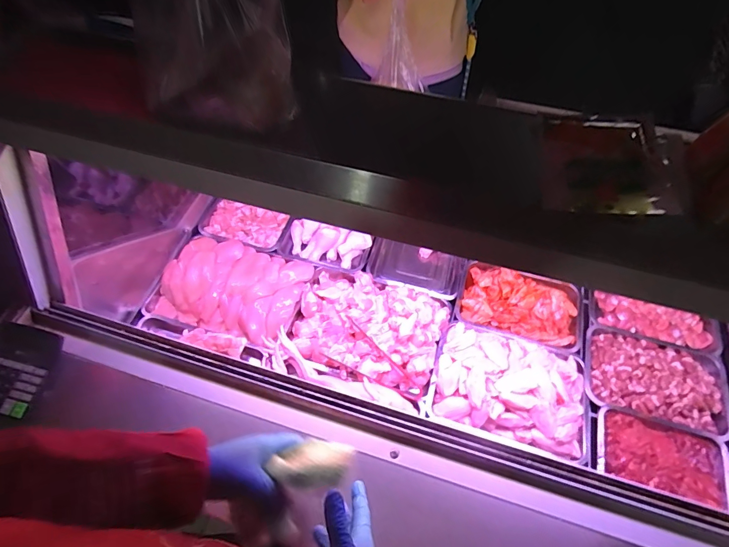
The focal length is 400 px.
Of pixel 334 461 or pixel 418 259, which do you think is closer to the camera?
pixel 334 461

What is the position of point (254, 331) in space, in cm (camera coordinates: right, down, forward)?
(-26.3, 14.0, 95.1)

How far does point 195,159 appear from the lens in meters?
0.524

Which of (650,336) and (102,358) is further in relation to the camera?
(650,336)

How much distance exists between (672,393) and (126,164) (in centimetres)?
113.4

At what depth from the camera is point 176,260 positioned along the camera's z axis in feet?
3.400

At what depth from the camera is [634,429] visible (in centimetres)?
85.3

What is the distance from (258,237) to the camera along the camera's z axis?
3.703ft

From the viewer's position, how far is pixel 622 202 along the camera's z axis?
427mm

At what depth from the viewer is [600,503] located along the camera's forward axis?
1.891 feet

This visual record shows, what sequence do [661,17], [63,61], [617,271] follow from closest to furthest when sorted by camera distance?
[617,271] → [63,61] → [661,17]

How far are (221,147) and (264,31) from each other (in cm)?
14.3

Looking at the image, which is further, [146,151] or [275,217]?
[275,217]

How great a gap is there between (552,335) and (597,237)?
0.591 meters

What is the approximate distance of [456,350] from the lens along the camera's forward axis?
92.2 cm

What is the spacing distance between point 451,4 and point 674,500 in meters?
1.067

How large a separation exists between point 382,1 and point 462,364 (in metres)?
0.814

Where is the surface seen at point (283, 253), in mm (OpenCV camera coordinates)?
(-226, -56, 1106)

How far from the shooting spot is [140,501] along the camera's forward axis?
41.5cm

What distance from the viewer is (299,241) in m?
1.140

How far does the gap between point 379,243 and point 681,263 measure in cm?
75.0

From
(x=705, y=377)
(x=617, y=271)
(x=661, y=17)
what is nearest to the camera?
(x=617, y=271)

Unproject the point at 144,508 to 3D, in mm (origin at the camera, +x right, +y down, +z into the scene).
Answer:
(-232, 248, 417)
